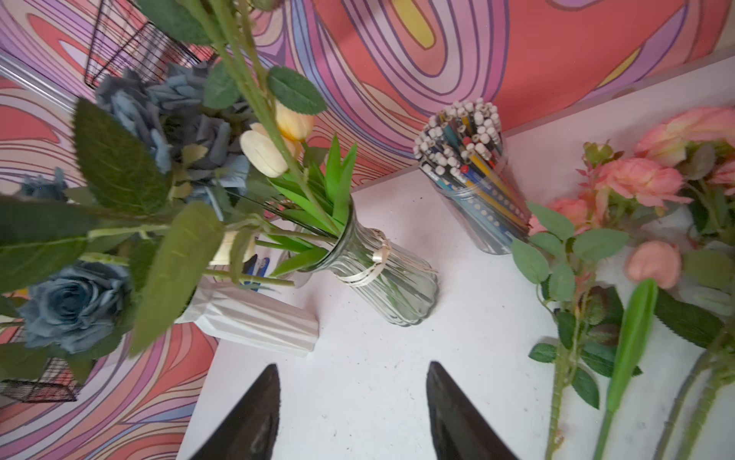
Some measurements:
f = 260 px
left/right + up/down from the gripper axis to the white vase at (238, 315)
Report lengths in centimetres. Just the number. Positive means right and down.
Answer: -18.7, 20.8
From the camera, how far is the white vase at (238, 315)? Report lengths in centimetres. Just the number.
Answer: 40.8
